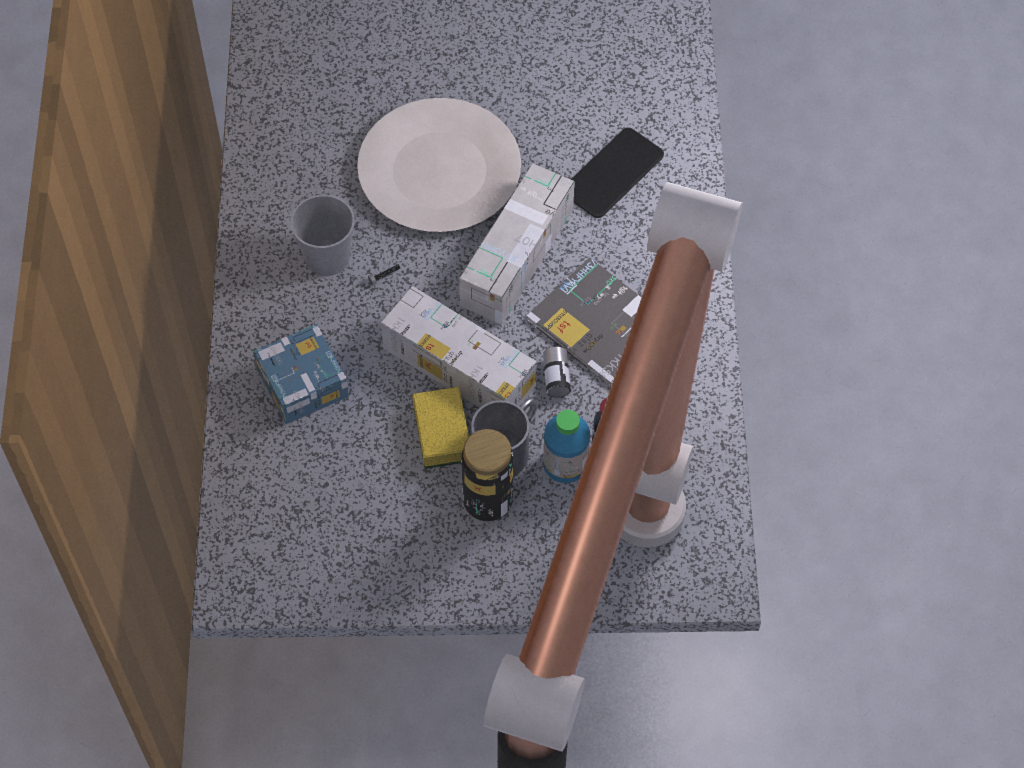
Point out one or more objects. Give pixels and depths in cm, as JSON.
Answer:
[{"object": "box", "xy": [516, 244], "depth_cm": 279.6}, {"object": "phone", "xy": [614, 171], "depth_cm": 293.5}]

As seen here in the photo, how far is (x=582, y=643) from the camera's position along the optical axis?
2062mm

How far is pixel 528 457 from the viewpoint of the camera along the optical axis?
8.914ft

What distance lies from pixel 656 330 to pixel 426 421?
0.654m

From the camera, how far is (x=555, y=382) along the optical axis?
2.736 m

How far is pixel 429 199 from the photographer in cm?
291.5

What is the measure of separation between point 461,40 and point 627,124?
290 millimetres

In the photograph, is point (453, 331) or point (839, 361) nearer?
point (453, 331)

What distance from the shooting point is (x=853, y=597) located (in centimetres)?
335.8

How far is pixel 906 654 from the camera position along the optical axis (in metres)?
3.309

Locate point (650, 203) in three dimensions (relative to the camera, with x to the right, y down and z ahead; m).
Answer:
(0.198, -0.258, 2.918)

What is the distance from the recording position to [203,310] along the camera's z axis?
3516 millimetres

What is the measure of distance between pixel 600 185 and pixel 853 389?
0.836m

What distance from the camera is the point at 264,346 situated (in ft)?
8.983

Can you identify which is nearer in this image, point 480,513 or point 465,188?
point 480,513

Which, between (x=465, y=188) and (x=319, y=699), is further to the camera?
(x=319, y=699)

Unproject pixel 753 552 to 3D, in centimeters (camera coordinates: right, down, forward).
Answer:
(31.4, 21.9, 265.1)

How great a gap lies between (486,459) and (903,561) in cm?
110.1
